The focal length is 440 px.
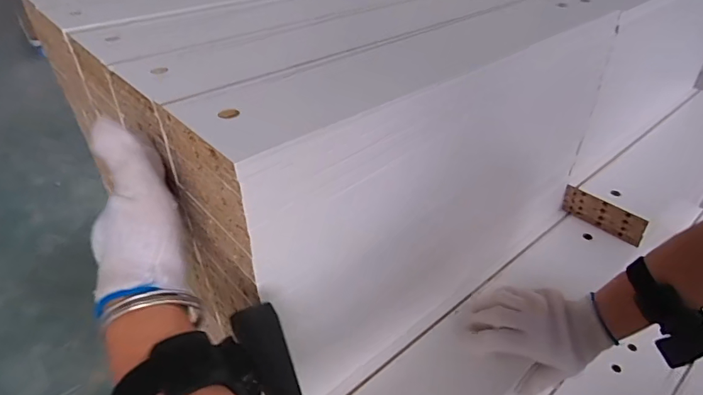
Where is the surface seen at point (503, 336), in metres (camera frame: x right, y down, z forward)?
(0.166, 0.151, 0.479)

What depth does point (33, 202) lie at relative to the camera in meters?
2.029

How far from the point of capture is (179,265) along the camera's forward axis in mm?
284

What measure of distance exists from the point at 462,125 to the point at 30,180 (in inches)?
89.53

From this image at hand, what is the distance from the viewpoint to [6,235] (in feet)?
6.390

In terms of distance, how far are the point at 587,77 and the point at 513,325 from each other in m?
0.320

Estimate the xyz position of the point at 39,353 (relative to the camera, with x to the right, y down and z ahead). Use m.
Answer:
(-1.062, 0.532, 1.497)

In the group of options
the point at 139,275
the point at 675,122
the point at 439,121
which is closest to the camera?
the point at 139,275

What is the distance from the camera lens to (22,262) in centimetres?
194.7

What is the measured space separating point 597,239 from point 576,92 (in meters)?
0.229

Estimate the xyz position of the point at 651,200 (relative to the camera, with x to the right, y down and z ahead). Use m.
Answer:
(0.696, 0.008, 1.018)

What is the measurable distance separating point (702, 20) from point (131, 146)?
0.992 m

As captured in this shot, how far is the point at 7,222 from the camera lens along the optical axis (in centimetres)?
196.6

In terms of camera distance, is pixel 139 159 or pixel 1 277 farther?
pixel 1 277

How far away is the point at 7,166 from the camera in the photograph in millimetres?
1972

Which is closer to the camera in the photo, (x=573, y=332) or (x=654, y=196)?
(x=573, y=332)

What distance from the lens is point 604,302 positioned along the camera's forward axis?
0.475 m

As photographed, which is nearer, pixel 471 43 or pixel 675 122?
pixel 471 43

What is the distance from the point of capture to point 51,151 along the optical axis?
6.761 feet

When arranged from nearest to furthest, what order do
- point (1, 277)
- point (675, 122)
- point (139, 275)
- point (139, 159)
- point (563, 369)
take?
point (139, 275) < point (139, 159) < point (563, 369) < point (675, 122) < point (1, 277)

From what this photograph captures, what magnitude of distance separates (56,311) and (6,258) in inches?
17.66

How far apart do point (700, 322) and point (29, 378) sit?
1.832m

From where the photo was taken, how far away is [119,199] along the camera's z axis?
280mm
